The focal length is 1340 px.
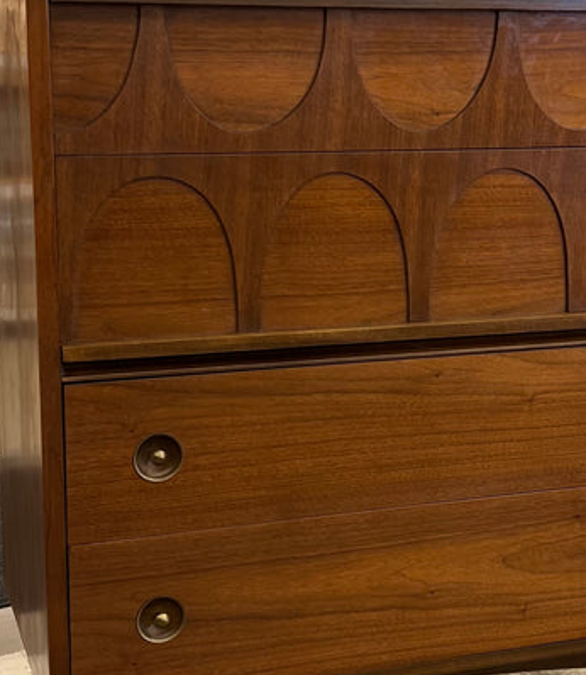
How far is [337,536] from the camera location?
1.69m

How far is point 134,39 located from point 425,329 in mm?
501

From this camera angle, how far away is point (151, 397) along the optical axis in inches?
62.6

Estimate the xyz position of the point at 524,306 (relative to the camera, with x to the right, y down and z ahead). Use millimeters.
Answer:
(301, -41, 1736)

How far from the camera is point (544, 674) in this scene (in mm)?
2349

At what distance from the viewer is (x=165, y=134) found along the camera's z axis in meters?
1.54

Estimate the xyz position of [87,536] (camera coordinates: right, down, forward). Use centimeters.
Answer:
(-24, 23, 159)

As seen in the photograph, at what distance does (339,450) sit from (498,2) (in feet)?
1.90

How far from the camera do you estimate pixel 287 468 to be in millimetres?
1653

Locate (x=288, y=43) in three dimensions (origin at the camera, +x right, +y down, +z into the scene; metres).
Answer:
(0.00, -0.34, 1.56)

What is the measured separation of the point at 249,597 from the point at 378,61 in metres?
0.67

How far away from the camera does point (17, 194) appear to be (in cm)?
164

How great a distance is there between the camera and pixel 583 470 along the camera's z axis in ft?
5.85

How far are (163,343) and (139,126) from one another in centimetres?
25

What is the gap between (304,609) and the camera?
169 cm

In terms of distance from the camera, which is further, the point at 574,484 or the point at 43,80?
the point at 574,484

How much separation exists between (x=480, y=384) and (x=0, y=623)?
1298 millimetres

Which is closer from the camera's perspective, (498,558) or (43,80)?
(43,80)

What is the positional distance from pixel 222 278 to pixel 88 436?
9.5 inches

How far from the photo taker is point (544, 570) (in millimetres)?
1788
